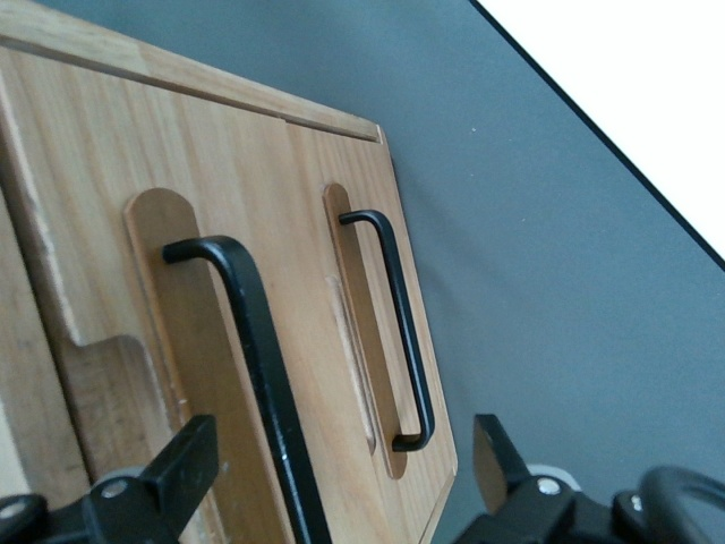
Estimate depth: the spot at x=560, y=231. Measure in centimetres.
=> Maybe 36.1 cm.
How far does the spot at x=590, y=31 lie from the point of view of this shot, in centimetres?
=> Maybe 32.1 cm.
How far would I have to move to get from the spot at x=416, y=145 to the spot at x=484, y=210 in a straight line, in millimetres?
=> ~85 mm
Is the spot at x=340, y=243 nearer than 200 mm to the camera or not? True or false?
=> False
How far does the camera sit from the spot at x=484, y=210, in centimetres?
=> Its depth is about 38.3 cm.
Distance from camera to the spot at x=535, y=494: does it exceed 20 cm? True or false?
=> False
